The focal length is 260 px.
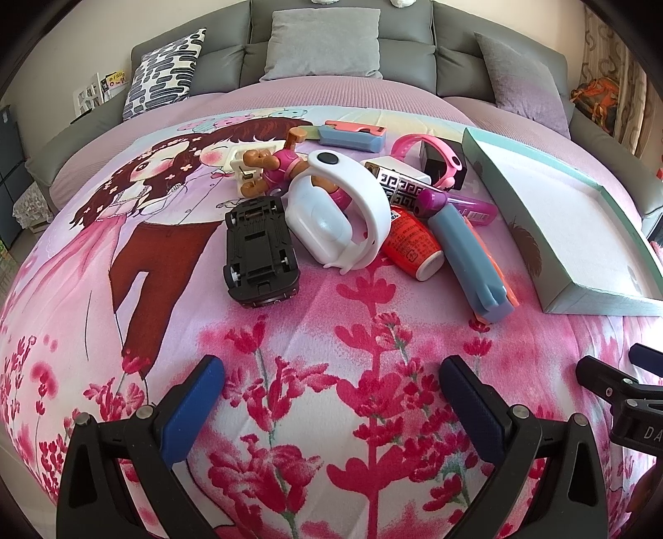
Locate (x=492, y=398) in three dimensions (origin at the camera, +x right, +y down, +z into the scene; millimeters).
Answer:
(56, 39, 69)

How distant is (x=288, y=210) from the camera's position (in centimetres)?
12.2

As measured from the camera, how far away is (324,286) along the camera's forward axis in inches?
5.19

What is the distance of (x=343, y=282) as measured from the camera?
13.4 cm

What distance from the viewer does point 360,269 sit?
140 millimetres

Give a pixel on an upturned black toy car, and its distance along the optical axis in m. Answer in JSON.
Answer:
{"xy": [259, 253], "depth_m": 0.115}

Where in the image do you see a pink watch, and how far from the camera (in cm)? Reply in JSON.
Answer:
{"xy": [431, 154], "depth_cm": 19.0}

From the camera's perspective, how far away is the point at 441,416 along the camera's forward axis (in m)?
0.089

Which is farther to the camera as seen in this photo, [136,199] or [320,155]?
[136,199]

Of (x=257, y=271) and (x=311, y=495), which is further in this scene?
(x=257, y=271)

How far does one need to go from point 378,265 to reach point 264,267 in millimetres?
65

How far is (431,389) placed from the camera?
0.098m

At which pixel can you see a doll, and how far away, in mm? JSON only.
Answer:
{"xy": [278, 166], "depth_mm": 149}

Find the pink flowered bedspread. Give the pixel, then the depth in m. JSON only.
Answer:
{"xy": [332, 332], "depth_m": 0.116}

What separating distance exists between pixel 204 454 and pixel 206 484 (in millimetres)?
13

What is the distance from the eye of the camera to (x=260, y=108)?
15.36 inches

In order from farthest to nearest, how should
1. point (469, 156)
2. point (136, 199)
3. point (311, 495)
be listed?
point (469, 156)
point (136, 199)
point (311, 495)

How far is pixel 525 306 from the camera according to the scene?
12.2 centimetres

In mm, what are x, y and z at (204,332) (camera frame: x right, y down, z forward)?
(-63, 23, 115)

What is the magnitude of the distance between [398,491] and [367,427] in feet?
0.101

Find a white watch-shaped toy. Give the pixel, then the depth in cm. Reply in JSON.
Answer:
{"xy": [340, 220], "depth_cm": 13.4}

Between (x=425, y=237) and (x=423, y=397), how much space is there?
0.270 ft

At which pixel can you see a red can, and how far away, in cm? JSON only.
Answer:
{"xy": [412, 245], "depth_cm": 13.0}
